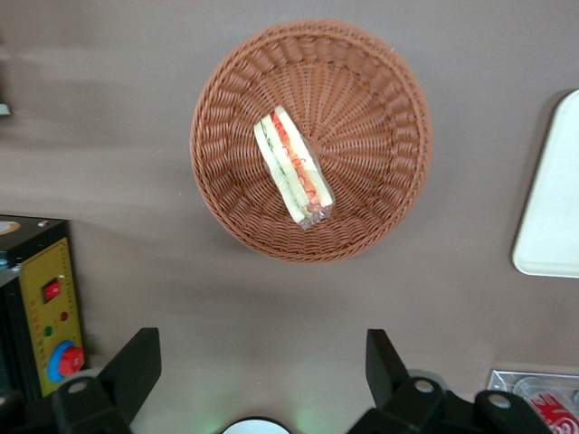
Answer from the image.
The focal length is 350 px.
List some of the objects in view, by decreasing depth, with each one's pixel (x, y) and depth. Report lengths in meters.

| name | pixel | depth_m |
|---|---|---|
| clear plastic container | [555, 398] | 0.581 |
| white plastic tray | [547, 243] | 0.516 |
| black and yellow device | [41, 344] | 0.474 |
| brown wicker basket | [363, 111] | 0.449 |
| wrapped sandwich | [295, 171] | 0.392 |

